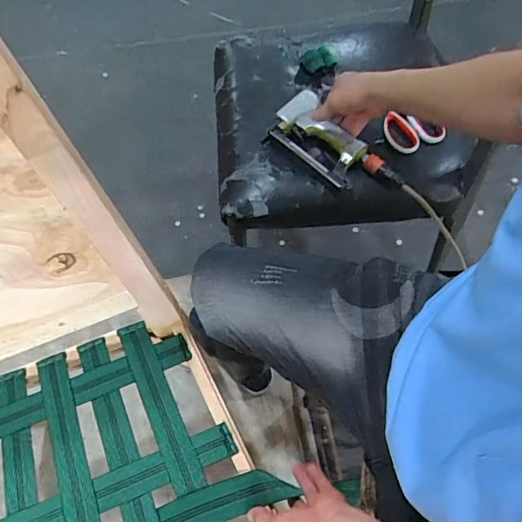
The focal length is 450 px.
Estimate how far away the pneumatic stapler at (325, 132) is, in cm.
78.3
